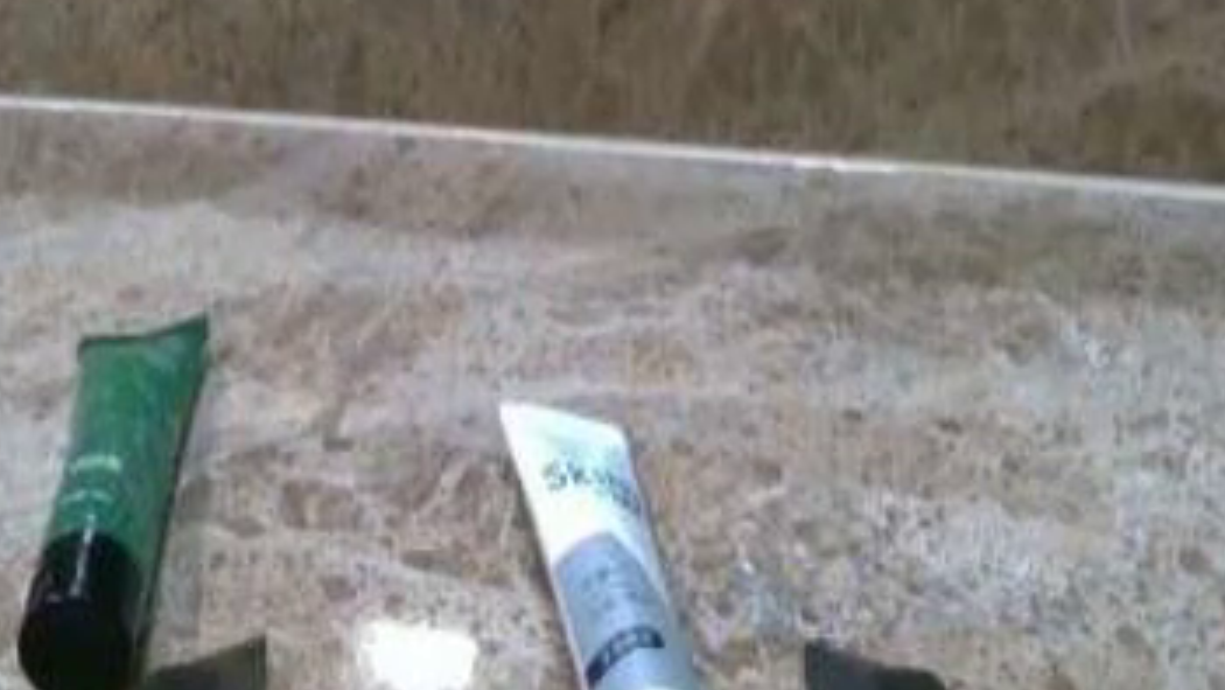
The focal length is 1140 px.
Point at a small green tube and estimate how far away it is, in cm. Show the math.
Location: (92, 597)
Endpoints: (56, 494), (165, 517)
Size in the image = √((165 - 56)² + (517 - 494)²) = 111 px
Actual size ≈ 2.5 cm
Distance from the camera = focal length · actual size / size in the image = 1140 · 2.5 / 111 = 25.7 cm
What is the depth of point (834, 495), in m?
0.271
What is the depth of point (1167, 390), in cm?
28.3
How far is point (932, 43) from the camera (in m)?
0.340
